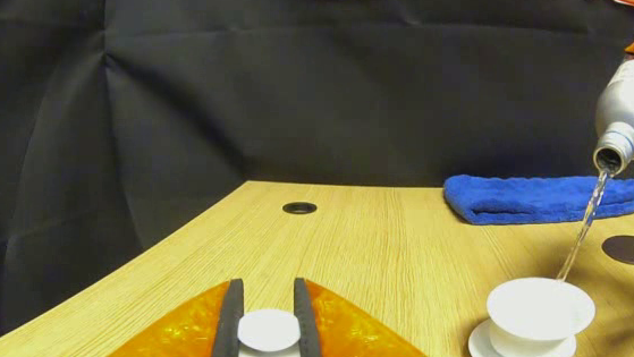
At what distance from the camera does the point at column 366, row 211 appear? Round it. In this image, the depth of the point at column 366, row 211 is roughly 0.58 m.
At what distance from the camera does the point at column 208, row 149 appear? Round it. In this image, the depth of the point at column 208, row 149 is roughly 0.69 m.
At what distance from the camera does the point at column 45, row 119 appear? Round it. In this image, the depth of the point at column 45, row 119 is roughly 0.47 m.
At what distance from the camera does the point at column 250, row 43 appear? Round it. In this image, the depth of the point at column 250, row 43 is roughly 0.61 m.
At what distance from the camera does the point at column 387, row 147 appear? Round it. In this image, the depth of the point at column 387, row 147 is roughly 0.65 m.
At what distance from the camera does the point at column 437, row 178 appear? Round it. In this image, the depth of the point at column 437, row 178 is roughly 0.66 m.
